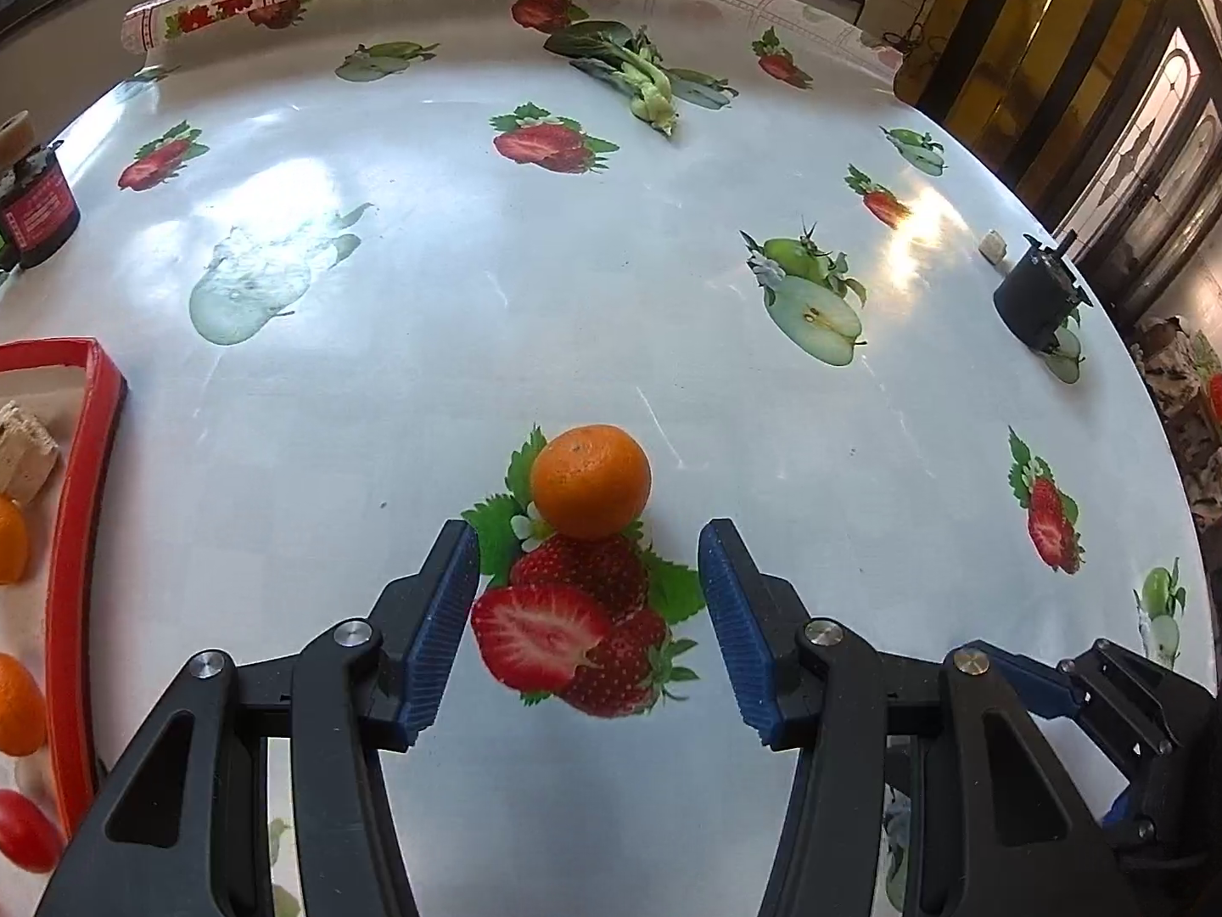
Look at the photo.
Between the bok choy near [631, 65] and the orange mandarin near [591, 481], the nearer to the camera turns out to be the orange mandarin.
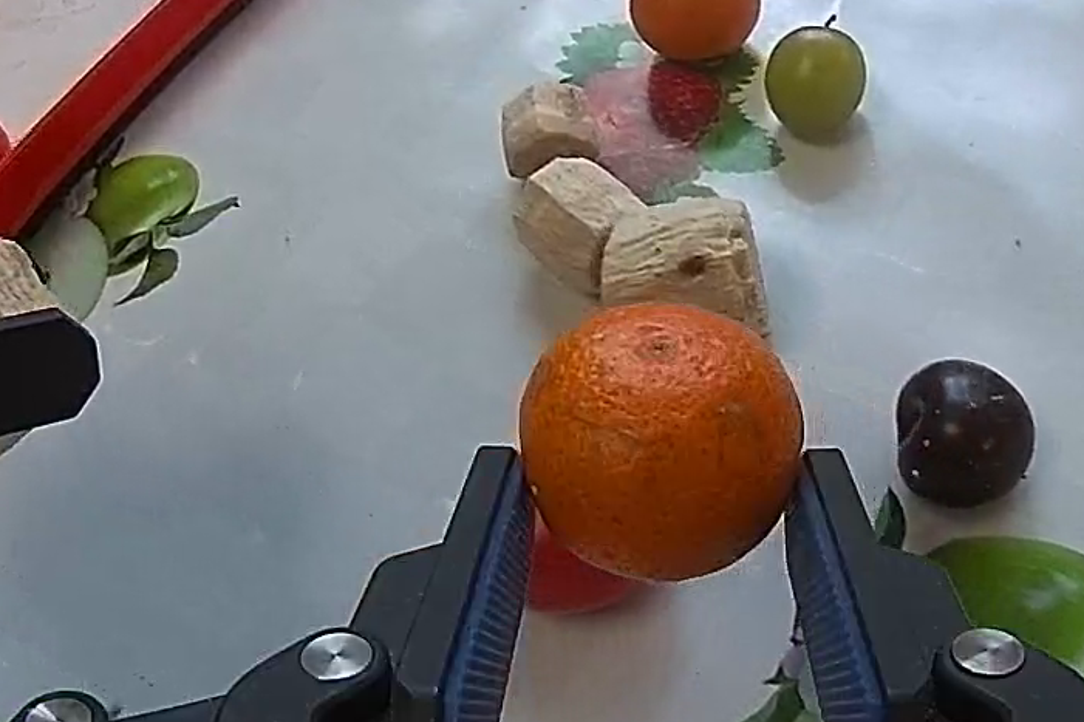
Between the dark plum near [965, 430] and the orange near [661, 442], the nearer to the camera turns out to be the orange.
